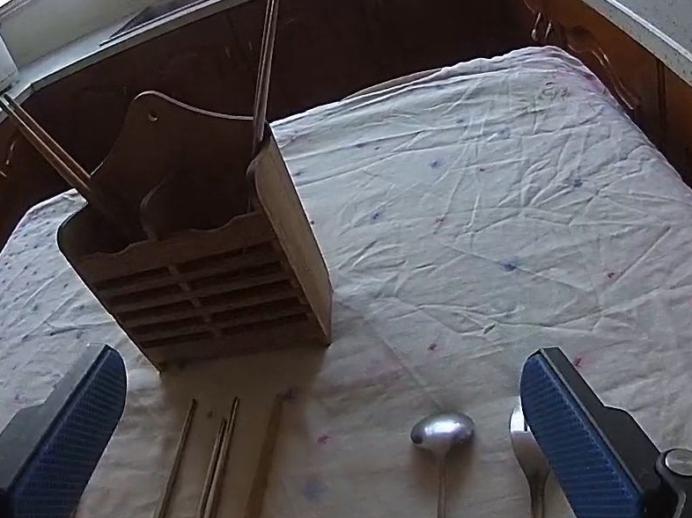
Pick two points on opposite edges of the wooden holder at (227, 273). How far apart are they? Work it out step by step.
True size ≈ 18.8 cm
Opposite edges: (131, 105), (232, 353)
Apparent size = √((232 − 131)² + (353 − 105)²) = 268 px
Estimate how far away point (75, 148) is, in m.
1.695
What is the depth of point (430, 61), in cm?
146.3
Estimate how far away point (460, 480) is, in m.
0.252
